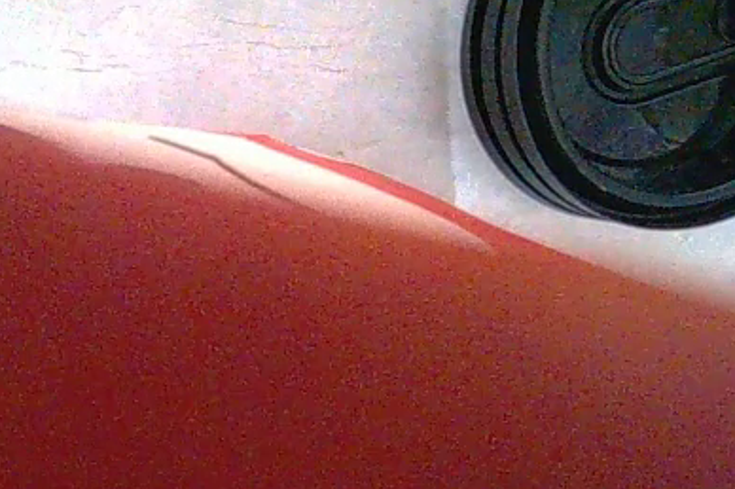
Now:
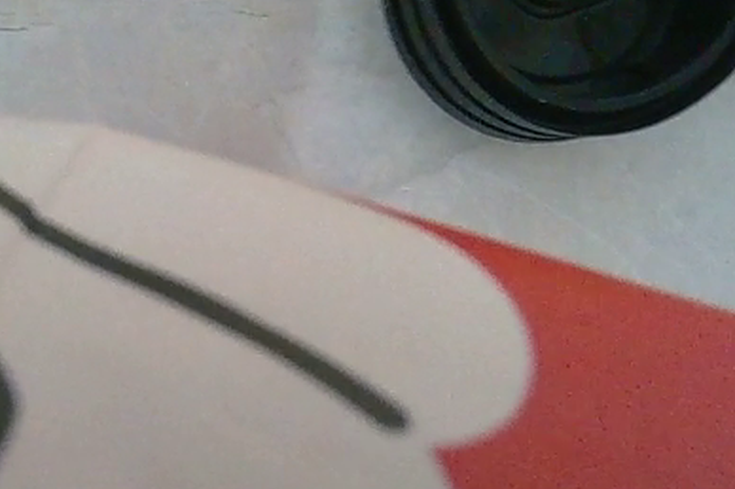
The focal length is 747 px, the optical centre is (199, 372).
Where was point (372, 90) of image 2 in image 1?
[439, 149]
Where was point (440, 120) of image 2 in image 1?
[503, 182]
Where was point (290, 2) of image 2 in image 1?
[365, 59]
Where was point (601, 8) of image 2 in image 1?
[677, 96]
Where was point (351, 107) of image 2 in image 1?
[417, 164]
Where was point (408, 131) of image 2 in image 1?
[471, 191]
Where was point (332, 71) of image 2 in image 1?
[401, 128]
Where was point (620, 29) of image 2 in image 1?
[693, 117]
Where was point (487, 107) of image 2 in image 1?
[561, 192]
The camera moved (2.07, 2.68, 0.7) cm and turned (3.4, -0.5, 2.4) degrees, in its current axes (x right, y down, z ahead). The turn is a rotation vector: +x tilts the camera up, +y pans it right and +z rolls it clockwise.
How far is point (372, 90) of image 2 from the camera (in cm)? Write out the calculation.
Same point in image 1: (439, 149)
Lens distortion: small
With the camera's turn undone = (439, 149) rotated by (-3.4, 0.5, -2.4) degrees = (434, 186)
Parallax in y = 186 − 90 = 96 px
Pixels from centre = 186 − 372 = -186 px
Depth = (focal length × move down − pixels from centre × move ahead) ÷ parallax = (747 × 2.68 − (-186) × 0.7) ÷ 96 = (2001.96 − (-130.2)) ÷ 96 = 2132.16 ÷ 96 = 22.2 cm
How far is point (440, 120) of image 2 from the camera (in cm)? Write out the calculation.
Same point in image 1: (503, 182)
Lens distortion: small
With the camera's turn undone = (503, 182) rotated by (-3.4, 0.5, -2.4) degrees = (499, 215)
Parallax in y = 215 − 120 = 95 px
Pixels from centre = 215 − 372 = -157 px
Depth = (focal length × move down − pixels from centre × move ahead) ÷ parallax = (747 × 2.68 − (-157) × 0.7) ÷ 95 = (2001.96 − (-109.9)) ÷ 95 = 2111.86 ÷ 95 = 22.2 cm
